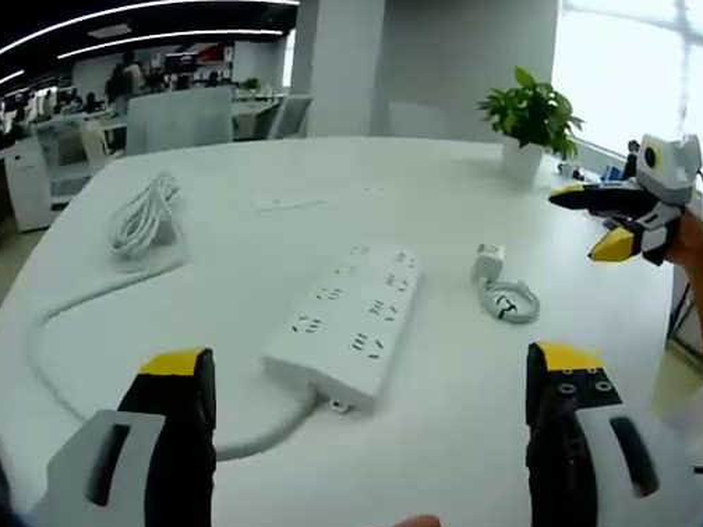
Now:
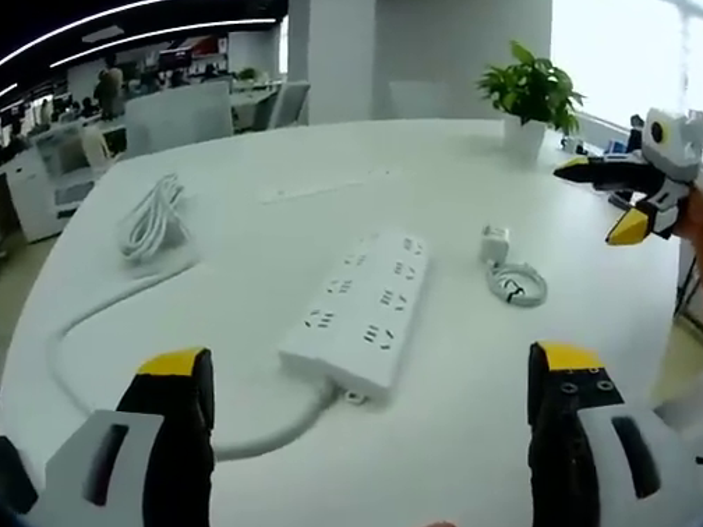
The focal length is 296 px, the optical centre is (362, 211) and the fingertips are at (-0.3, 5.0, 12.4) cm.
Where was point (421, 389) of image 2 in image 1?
[410, 400]
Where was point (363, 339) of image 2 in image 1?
[351, 347]
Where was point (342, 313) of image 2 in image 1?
[330, 320]
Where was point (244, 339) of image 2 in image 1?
[232, 341]
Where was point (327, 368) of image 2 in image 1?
[312, 375]
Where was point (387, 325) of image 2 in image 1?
[376, 335]
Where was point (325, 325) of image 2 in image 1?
[313, 331]
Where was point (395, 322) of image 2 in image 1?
[385, 332]
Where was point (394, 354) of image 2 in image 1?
[382, 364]
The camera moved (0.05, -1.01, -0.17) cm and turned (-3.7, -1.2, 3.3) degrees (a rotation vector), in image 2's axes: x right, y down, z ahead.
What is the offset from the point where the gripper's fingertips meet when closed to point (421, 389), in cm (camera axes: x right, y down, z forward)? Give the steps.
Match in image 1: (410, 400)
Lens distortion: too large to triangulate
Depth ≈ 20.0 cm
Right of the camera ≈ 4.7 cm
Down from the camera ≈ 14.2 cm
Offset = (right, down, depth) − fingertips = (4.7, 14.2, 20.0) − (-0.3, 5.0, 12.4) = (5.0, 9.2, 7.6) cm
Between the fingers? no
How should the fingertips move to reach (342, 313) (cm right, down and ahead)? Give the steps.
Match in image 1: (330, 320)
Lens distortion: too large to triangulate
Depth ≈ 23.8 cm
Right of the camera ≈ -1.6 cm
Down from the camera ≈ 8.6 cm
Offset = (right, down, depth) − fingertips = (-1.6, 8.6, 23.8) − (-0.3, 5.0, 12.4) = (-1.3, 3.6, 11.4) cm
Between the fingers? no
